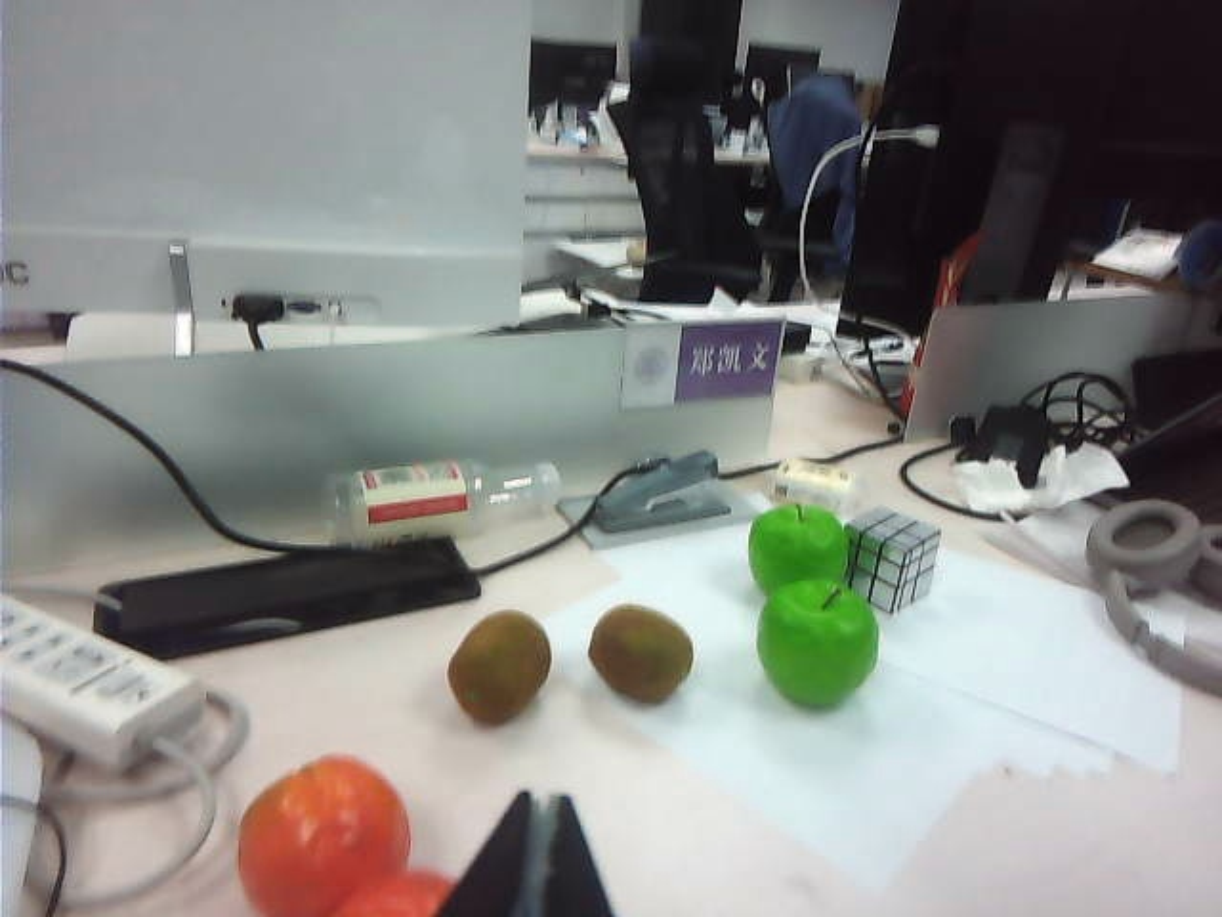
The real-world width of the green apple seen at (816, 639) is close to three inches.
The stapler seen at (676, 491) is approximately two inches in width.
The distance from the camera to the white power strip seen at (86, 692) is nineteen inches.
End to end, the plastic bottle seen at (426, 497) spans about eight inches.
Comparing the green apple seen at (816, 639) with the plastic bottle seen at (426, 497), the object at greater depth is the plastic bottle.
